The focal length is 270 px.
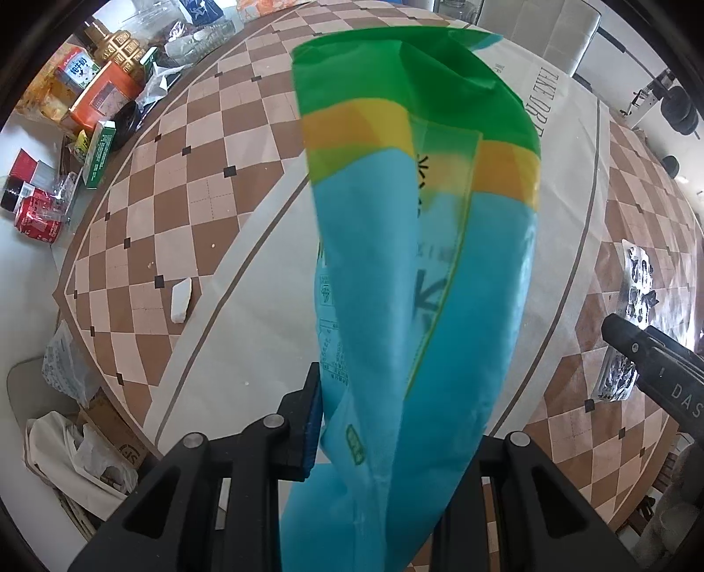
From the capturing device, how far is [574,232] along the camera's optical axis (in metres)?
0.172

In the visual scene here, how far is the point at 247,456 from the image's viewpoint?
0.061m

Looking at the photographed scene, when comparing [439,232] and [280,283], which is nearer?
[439,232]

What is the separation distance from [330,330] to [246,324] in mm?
119

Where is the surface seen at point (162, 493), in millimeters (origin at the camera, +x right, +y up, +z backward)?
(-52, -52, -45)

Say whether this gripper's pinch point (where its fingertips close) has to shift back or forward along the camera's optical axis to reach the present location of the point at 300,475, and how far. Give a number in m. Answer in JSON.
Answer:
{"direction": "back", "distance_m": 0.066}

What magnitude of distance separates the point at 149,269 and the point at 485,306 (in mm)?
272

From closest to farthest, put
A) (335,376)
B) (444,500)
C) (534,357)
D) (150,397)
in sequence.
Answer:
1. (444,500)
2. (335,376)
3. (534,357)
4. (150,397)

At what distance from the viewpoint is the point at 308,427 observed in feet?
0.259

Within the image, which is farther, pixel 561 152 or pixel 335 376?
pixel 561 152

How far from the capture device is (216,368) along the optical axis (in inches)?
7.34

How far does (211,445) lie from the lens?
68 millimetres

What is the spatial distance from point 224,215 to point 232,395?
14.5cm

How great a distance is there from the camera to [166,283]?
199mm

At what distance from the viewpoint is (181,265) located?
0.199m

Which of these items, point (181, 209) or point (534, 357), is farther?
point (181, 209)

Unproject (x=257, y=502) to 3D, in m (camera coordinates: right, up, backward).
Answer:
(-0.022, -0.046, -0.046)

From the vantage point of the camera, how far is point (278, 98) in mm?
213

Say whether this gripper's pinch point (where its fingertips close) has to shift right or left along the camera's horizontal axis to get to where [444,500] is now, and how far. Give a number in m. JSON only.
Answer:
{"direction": "right", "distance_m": 0.023}

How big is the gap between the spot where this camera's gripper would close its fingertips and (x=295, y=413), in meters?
0.050

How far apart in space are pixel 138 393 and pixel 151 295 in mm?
99

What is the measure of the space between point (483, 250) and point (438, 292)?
0.046 ft

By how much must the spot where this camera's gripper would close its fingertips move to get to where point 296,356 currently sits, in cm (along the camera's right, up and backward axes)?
(-4.1, -0.5, -5.2)

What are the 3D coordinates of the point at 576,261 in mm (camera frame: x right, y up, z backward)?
(186, 33, -170)

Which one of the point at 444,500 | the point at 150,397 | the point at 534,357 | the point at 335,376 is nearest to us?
the point at 444,500

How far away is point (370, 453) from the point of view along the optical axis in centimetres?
6.0

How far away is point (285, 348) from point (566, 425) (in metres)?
0.238
